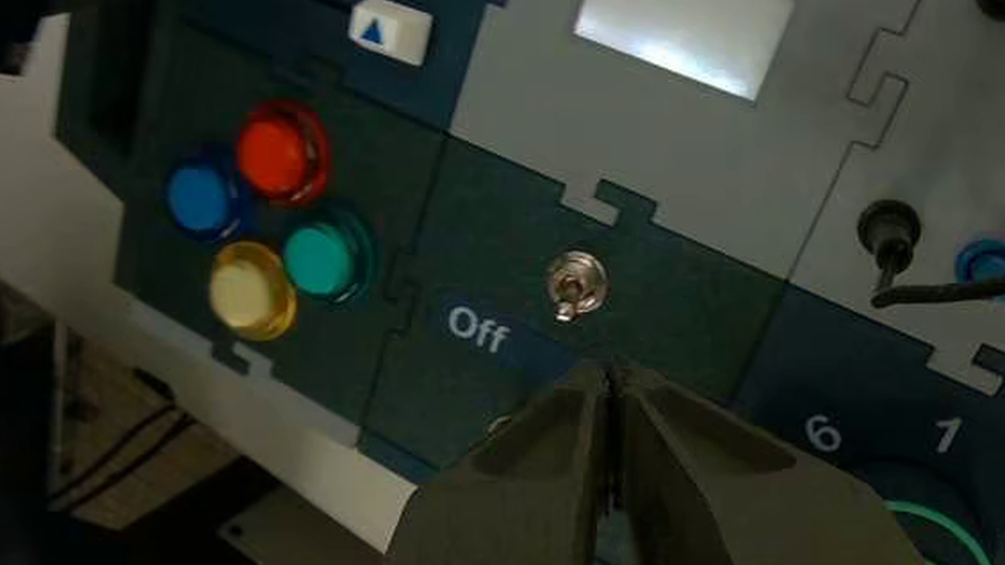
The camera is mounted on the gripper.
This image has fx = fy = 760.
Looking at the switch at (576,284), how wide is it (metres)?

Something like 0.018 metres.

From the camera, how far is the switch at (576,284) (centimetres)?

20.6 centimetres from the camera.

